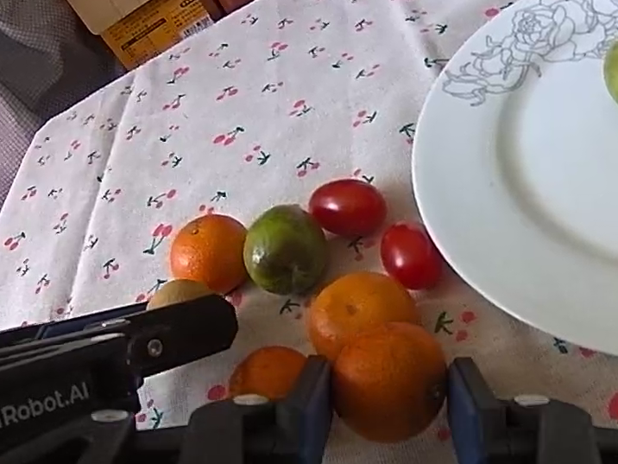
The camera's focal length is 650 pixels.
**Question:** check: width of the cherry tomato at (349, 206) < 0.013 m?
**Answer:** No

**Question:** Between the cherry-print cloth and the cherry tomato at (349, 206), which is at greater depth?
**Answer:** The cherry-print cloth, by depth.

**Question:** which one is more distant the orange at (387, 374) or the white plate
**Answer:** The white plate, by depth.

**Question:** Quick check: how far is the cherry tomato at (349, 206) from the white plate at (536, 183)?
**Answer:** Somewhere around 0.066 m.

